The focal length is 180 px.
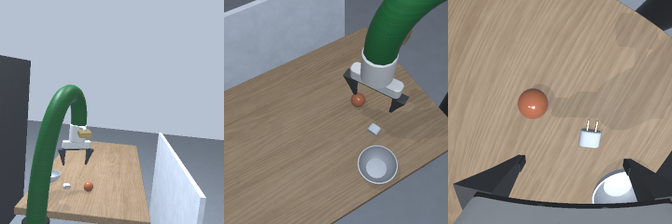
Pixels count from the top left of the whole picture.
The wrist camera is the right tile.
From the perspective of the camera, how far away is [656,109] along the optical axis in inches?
9.91

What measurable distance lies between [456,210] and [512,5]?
46.2 centimetres

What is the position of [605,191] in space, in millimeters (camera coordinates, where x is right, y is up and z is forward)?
(79, -143, 288)

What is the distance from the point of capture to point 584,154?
0.914ft

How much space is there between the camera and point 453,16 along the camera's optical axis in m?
0.24

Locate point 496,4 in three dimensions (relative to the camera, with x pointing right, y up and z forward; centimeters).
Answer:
(-10.4, 17.0, 23.5)

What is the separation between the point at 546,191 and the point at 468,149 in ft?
0.54

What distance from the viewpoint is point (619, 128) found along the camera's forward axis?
0.866 feet

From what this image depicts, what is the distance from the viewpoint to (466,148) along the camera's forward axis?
0.972ft

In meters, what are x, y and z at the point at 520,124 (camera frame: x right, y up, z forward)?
(-0.063, -0.020, 0.276)

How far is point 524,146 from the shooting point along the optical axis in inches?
11.17

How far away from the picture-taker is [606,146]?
272 mm

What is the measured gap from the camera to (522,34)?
0.799 ft

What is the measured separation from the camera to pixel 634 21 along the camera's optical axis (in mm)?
225
